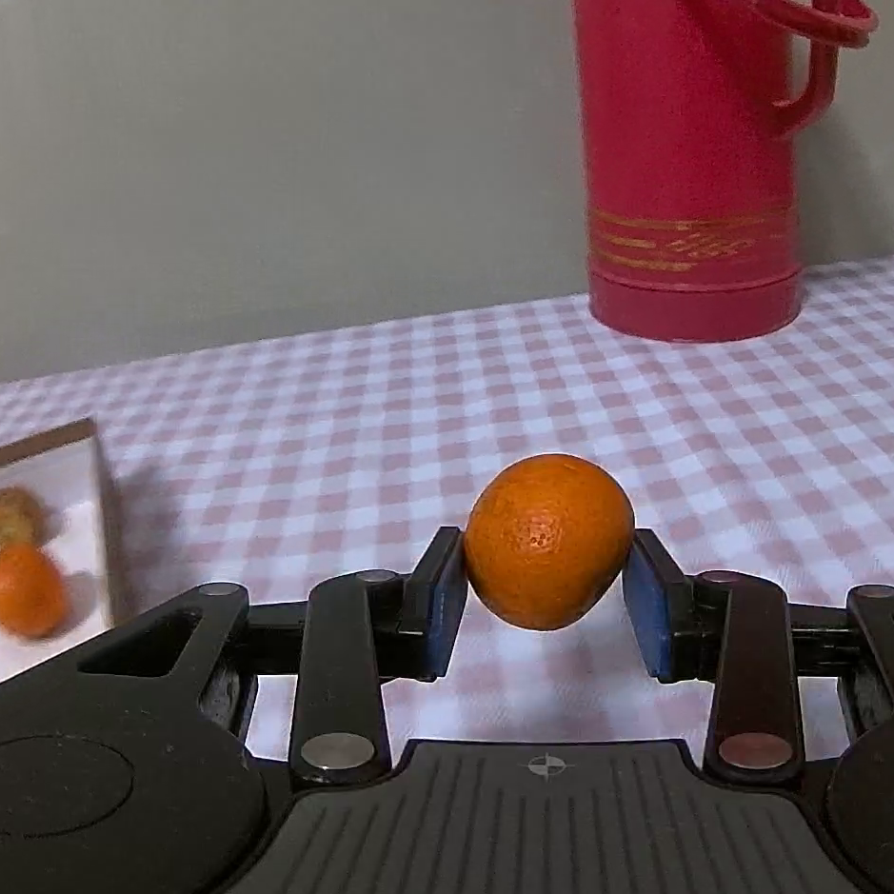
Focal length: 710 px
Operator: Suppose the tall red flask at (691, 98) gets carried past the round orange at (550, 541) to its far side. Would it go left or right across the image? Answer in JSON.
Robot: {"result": "left"}
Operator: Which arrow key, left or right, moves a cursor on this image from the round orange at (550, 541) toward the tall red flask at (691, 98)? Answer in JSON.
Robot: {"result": "right"}
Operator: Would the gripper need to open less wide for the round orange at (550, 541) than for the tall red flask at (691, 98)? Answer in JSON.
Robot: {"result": "yes"}
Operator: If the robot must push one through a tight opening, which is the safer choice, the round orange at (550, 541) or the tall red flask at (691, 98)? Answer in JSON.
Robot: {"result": "the round orange"}
